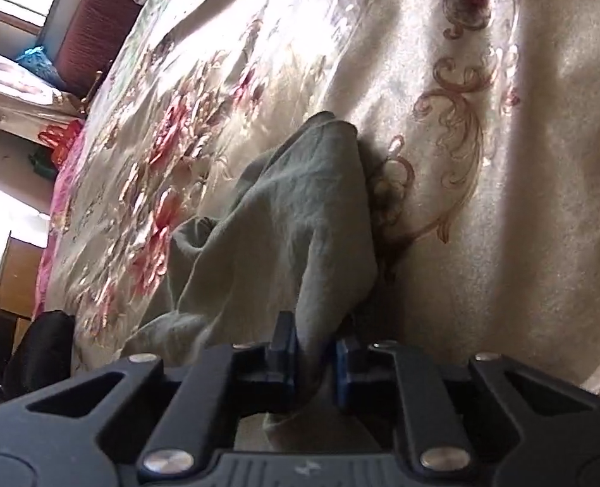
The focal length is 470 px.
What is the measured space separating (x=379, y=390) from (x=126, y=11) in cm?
240.9

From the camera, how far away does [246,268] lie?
0.601 ft

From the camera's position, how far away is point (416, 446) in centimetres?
5.9

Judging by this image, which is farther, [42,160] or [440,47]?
[42,160]

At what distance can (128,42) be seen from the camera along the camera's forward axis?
47.17 inches

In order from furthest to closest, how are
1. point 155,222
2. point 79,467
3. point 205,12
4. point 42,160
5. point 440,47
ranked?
point 42,160 → point 205,12 → point 155,222 → point 440,47 → point 79,467

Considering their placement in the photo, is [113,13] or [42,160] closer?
[113,13]

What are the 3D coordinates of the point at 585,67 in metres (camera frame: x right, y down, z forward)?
(0.094, -0.056, 0.126)

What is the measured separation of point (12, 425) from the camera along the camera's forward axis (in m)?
0.057

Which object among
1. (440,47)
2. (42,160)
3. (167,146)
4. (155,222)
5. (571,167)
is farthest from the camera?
(42,160)

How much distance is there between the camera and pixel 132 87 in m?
0.853

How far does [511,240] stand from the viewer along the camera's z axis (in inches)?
5.40

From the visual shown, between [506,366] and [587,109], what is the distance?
92mm

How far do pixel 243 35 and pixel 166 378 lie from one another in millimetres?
381

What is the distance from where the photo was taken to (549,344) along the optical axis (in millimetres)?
119

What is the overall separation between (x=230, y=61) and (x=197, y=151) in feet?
0.303

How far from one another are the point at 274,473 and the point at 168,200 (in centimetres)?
39.9

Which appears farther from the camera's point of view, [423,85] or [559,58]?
[423,85]

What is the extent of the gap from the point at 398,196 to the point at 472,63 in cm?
6.3

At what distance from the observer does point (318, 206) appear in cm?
15.3

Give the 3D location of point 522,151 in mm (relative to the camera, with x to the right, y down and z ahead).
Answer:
(74, -30, 141)

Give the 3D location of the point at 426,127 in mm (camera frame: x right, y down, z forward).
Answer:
(50, -46, 178)

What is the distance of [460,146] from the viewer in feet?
0.537
